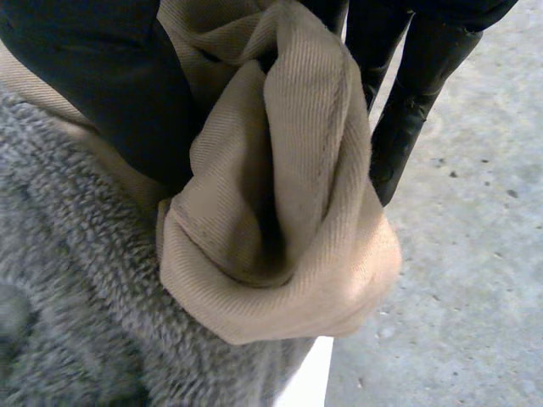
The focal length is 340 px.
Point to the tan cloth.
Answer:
(280,213)

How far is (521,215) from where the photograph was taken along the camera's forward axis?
1.387 ft

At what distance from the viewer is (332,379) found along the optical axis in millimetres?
509

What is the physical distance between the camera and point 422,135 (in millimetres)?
443

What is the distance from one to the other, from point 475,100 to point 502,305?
0.892 feet

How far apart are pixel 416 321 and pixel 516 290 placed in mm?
132

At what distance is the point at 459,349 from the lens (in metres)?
0.458

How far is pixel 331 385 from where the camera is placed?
51.0 cm

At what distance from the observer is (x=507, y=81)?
412 mm

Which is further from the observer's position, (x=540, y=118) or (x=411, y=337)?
(x=411, y=337)

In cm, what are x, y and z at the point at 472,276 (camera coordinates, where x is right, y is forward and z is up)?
(27.3, 44.5, -10.2)

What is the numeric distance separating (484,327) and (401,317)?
0.348 feet

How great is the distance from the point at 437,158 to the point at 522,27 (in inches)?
7.07

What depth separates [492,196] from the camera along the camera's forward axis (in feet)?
1.408

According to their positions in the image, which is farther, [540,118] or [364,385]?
[364,385]

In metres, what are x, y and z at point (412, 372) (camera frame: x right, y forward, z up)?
(0.207, 0.477, -0.248)

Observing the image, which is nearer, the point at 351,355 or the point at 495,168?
the point at 495,168

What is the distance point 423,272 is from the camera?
460mm

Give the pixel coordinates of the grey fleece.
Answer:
(77, 297)
